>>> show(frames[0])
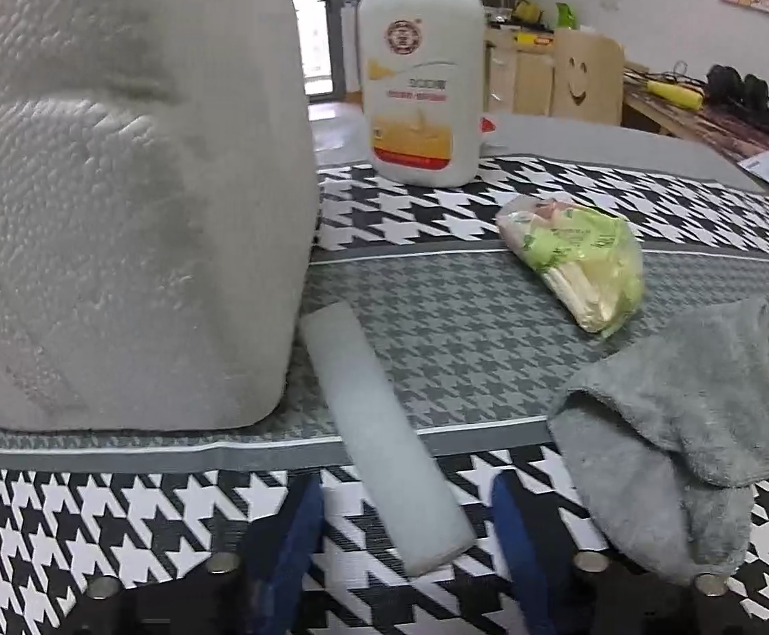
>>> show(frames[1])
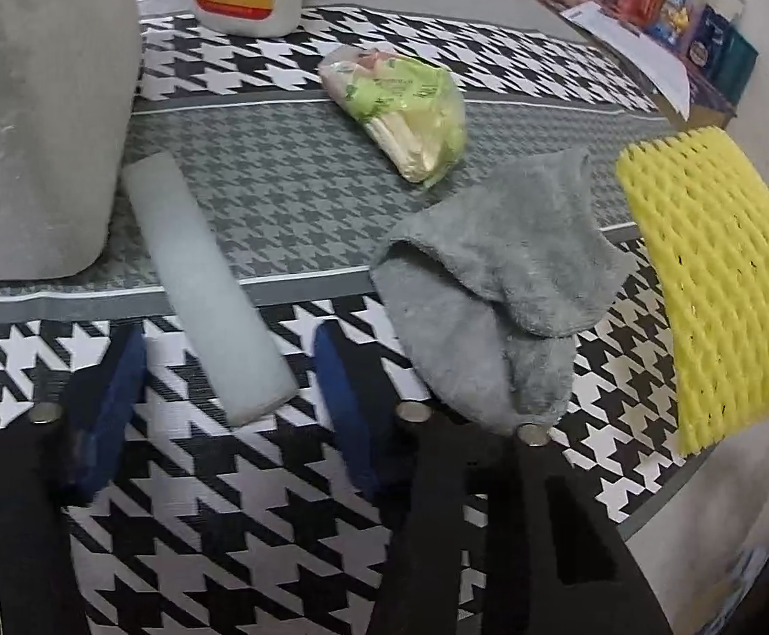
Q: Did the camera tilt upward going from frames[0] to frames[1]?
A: no
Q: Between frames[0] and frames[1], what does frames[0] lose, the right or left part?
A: right
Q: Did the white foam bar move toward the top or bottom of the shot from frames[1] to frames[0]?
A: bottom
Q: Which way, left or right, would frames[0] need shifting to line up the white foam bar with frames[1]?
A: left
